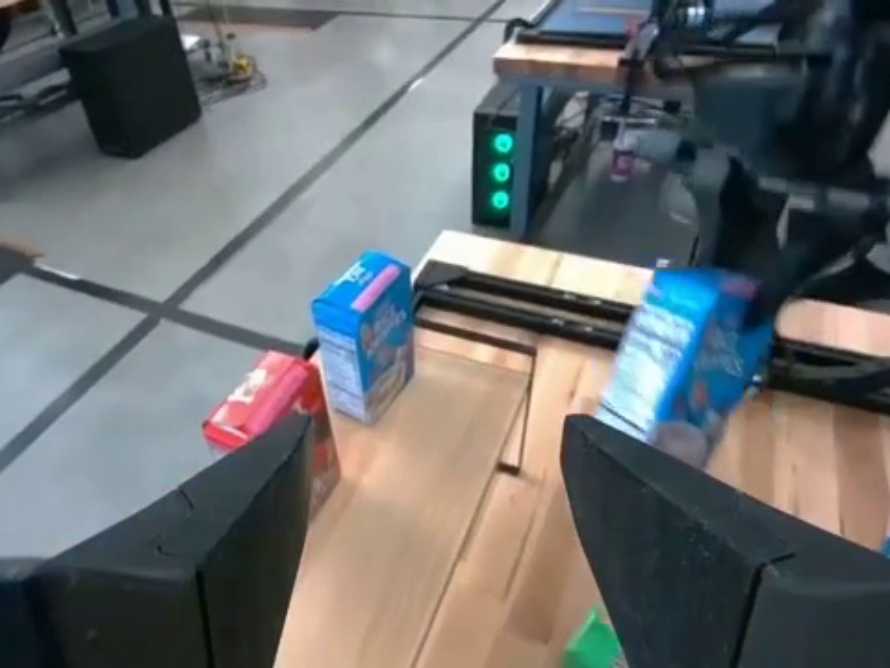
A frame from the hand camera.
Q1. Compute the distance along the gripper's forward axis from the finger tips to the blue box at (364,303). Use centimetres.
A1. 31.4 cm.

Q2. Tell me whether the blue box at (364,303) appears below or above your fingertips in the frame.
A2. Above.

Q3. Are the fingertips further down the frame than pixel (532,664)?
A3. No.

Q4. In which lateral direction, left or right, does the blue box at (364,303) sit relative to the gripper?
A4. Left.

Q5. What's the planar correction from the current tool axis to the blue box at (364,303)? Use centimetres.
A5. Left 3.0 cm / down 6.7 cm.

